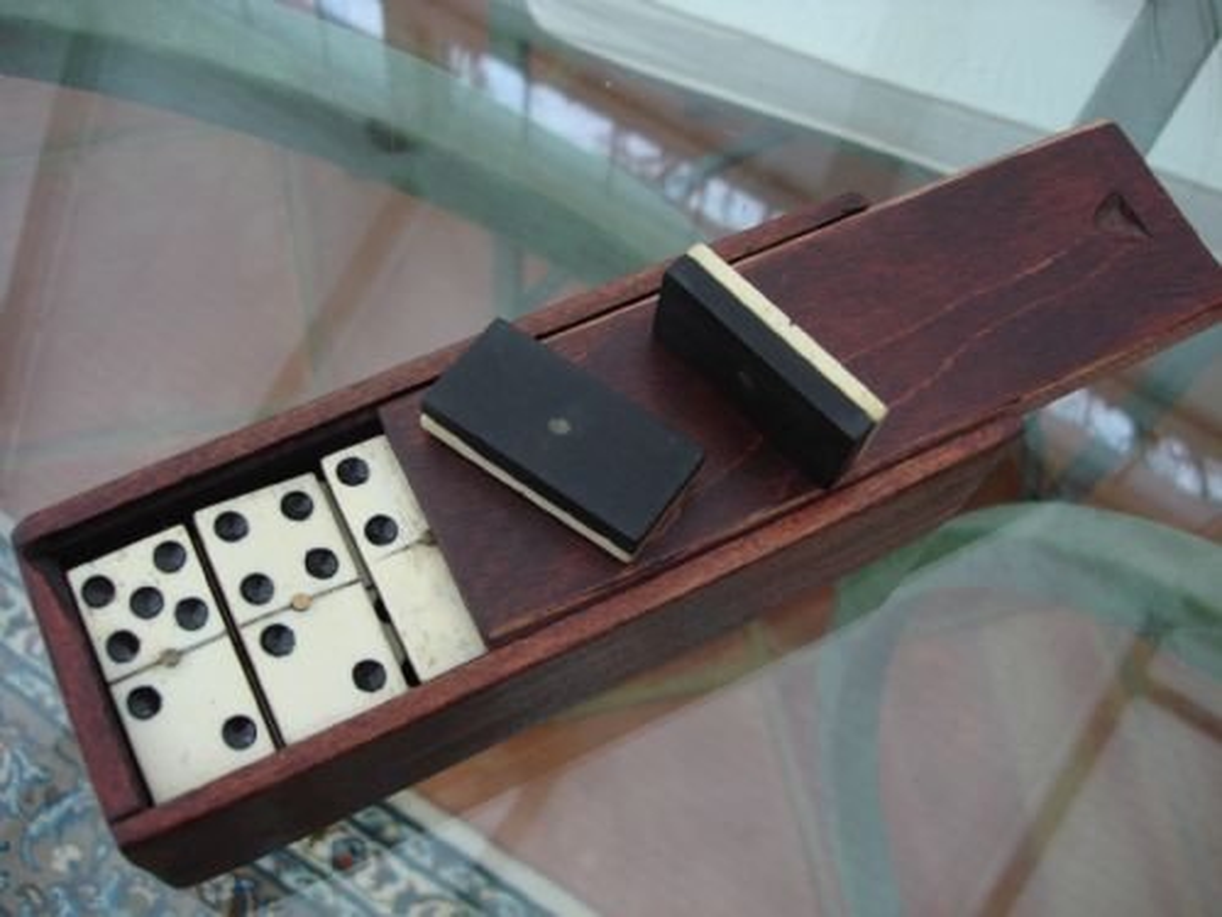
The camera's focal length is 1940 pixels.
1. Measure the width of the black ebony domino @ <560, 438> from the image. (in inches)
Around 0.9 inches
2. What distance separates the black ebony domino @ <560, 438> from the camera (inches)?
Around 12.4 inches
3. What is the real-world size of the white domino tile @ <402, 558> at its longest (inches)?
Around 1.6 inches
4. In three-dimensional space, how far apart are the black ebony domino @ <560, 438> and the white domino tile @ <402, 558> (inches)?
Around 1.3 inches
